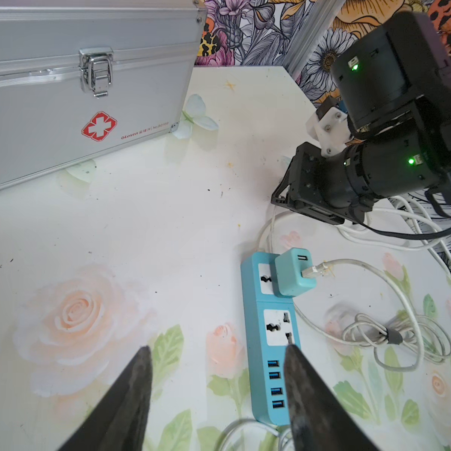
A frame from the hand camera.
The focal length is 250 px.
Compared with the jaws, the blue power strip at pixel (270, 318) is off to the right.
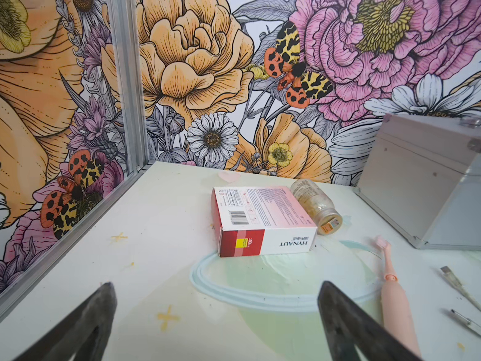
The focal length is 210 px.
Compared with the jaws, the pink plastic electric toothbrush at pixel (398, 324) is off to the right.
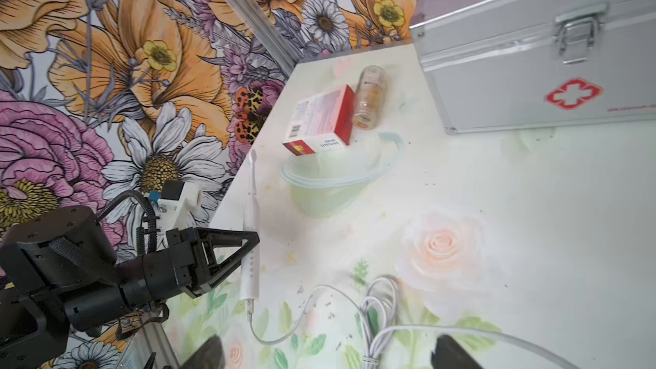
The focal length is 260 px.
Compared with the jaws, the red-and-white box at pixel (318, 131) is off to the left.
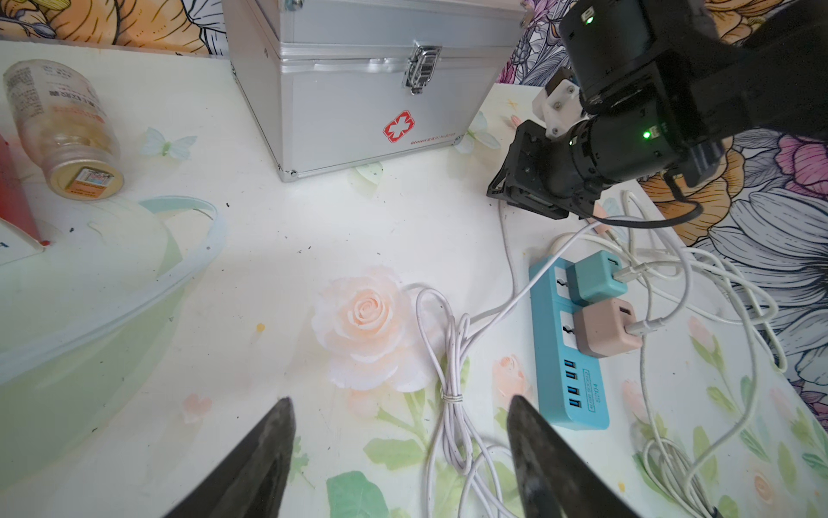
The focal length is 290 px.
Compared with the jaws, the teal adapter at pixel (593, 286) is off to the right.
